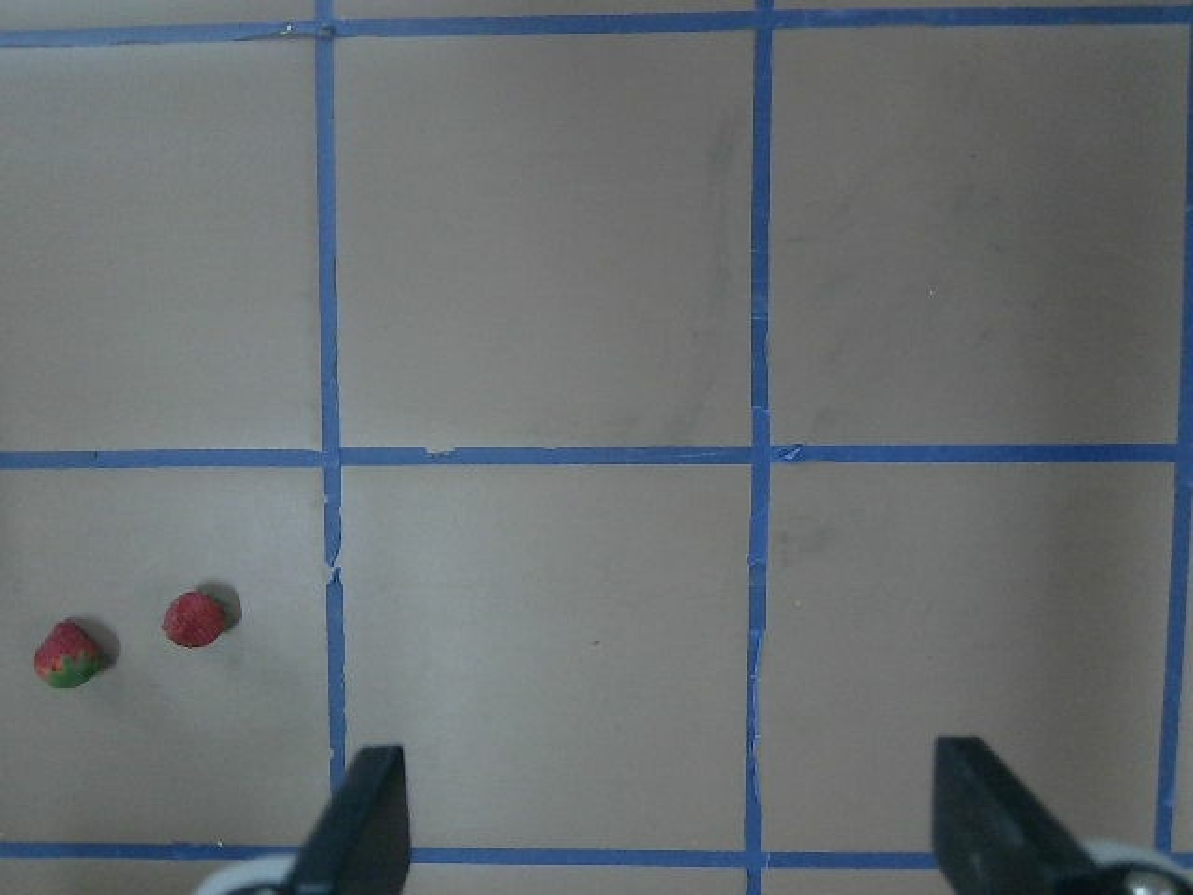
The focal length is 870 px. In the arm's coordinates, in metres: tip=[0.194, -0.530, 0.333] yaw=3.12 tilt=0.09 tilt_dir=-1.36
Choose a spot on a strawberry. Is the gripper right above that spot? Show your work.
Strawberry: at (68, 660)
Where the gripper would land: (640, 543)
Offset right in the image ≈ -0.320 m
Offset up in the image ≈ -0.056 m
Image right, in the arm's axes = (cos(yaw), sin(yaw)) = (cos(3.12), sin(3.12)) = (-1.000, 0.022)
Image up, in the arm's axes = (-sin(yaw), cos(yaw)) = (-0.022, -1.000)
Move = offset right × image right + offset up × image up = -0.320 × (-1.000, 0.022) + (-0.056) × (-0.022, -1.000) = (0.321, 0.049) m
New position = tip + move = (0.194, -0.530) + (0.321, 0.049) = (0.515, -0.481) m
Length of the move = √(0.321² + 0.049²) = 0.325 m
Lined up (within 0.02 m)? 0.325 ≥ 0.02, so no
